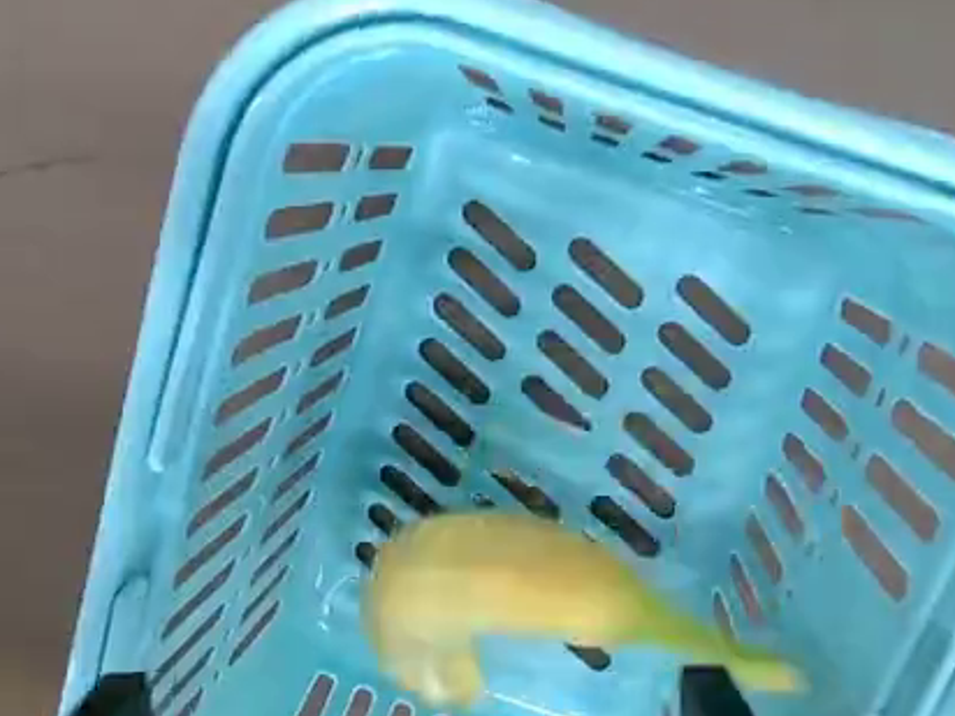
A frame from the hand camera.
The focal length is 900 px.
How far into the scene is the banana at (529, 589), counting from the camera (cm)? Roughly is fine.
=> 28 centimeters.
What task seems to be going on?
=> The robot seems to be putting a banana into a basket or taking it out.
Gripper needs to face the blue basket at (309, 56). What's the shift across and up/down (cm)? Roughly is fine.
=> 2 centimeters left, then 11 centimeters up.
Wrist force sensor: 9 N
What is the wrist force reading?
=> The wrist force sensor reads 9 N.
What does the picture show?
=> A blurry yellow banana-shaped object with a greenish end is in or just above a light blue plastic basket with slotted sides, with dark gripper tips at the bottom edge.
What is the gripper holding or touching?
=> Nothing clearly; the yellow object is near its tips
